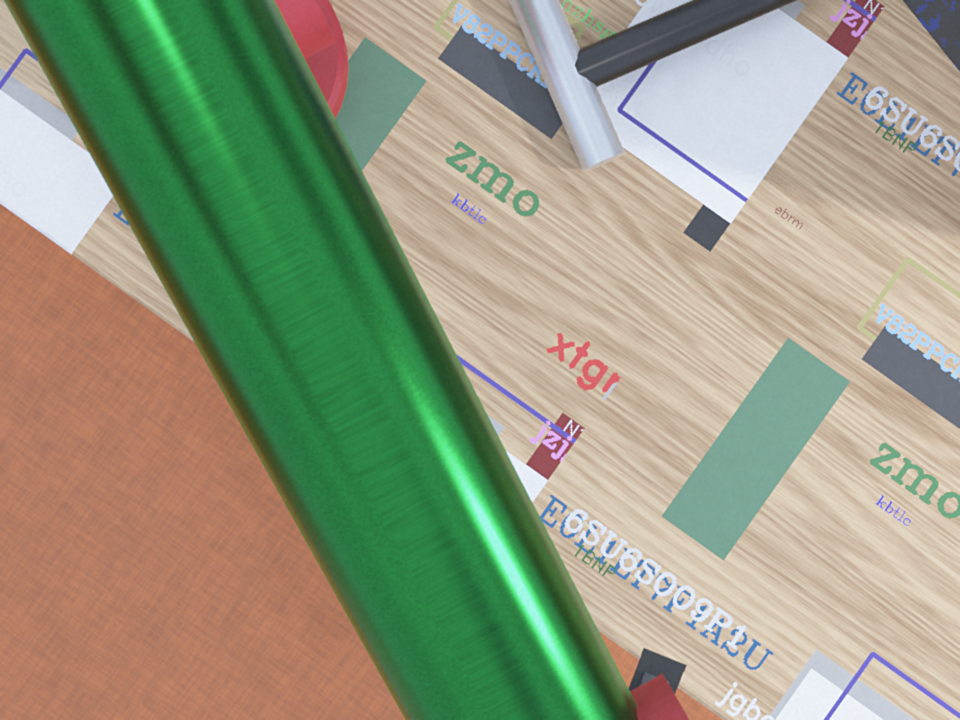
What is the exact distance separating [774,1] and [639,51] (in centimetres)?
8.5

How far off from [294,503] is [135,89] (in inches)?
5.93

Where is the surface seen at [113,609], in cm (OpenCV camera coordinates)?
(-38.4, 26.1, 195.2)

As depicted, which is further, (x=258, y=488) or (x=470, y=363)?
(x=258, y=488)

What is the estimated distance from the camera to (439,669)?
0.64 meters

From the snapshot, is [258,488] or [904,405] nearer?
[904,405]

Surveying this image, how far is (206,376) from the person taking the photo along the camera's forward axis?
1.96 meters

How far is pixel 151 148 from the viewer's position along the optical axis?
0.58 meters

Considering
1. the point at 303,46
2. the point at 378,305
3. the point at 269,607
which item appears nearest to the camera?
the point at 378,305

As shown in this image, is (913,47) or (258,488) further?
(258,488)

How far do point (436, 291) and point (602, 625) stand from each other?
222mm

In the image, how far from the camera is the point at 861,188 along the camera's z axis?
3.654 ft

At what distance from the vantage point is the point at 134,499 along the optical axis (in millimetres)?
1955

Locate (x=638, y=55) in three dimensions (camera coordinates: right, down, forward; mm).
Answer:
(93, -178, 1091)

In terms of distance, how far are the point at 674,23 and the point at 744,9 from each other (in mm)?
42

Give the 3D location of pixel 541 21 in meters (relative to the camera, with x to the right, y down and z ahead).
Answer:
(0.036, -0.198, 1.089)

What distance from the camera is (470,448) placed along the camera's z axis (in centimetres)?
63.0

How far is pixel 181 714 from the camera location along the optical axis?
6.394ft

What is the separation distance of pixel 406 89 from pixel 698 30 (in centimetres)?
17.6

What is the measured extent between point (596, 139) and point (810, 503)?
25.1 centimetres

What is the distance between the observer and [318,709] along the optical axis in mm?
1949

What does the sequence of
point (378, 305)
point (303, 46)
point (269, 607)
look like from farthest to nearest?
point (269, 607)
point (303, 46)
point (378, 305)

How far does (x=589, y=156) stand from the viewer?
1.09 metres
